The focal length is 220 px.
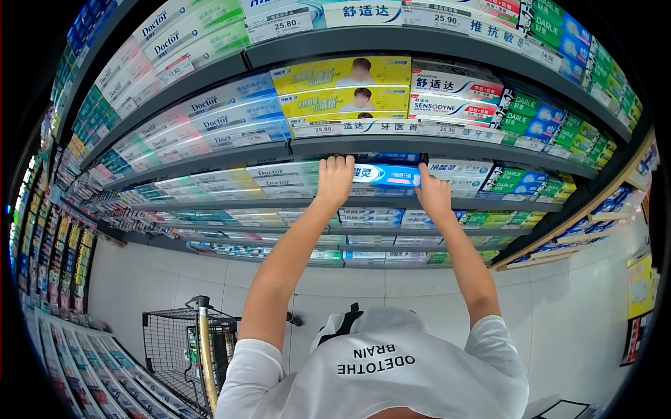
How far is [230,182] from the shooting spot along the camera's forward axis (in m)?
0.613

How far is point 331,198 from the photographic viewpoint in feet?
1.434

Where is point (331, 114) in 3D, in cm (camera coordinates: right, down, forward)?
(-1.3, -19.7, 37.6)

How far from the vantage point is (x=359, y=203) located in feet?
2.311

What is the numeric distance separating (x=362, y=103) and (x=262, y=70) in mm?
190

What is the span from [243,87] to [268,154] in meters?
0.235

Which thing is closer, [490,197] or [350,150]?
[350,150]

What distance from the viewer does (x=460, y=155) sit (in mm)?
451

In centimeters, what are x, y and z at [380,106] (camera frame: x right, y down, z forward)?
(7.7, -20.2, 34.6)

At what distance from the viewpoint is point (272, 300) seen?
11.34 inches

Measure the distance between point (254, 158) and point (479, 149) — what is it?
1.974 feet

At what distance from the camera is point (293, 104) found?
356 millimetres

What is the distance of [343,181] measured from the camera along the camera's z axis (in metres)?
0.438

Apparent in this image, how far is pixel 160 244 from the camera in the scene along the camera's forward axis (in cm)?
173.5

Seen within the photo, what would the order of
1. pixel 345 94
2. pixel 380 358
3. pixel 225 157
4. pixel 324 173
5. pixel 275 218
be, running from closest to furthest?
pixel 380 358 < pixel 345 94 < pixel 324 173 < pixel 225 157 < pixel 275 218

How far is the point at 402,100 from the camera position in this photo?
1.074ft

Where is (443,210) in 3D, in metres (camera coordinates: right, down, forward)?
(0.219, -0.016, 0.410)

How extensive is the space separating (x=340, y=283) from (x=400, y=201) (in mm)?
905

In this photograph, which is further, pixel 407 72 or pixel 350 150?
pixel 350 150

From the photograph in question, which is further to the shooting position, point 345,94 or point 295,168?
point 295,168

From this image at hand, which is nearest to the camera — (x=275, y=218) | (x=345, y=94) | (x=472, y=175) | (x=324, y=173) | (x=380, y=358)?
(x=380, y=358)

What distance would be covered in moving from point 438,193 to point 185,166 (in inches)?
30.80

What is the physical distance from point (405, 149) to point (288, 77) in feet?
0.987
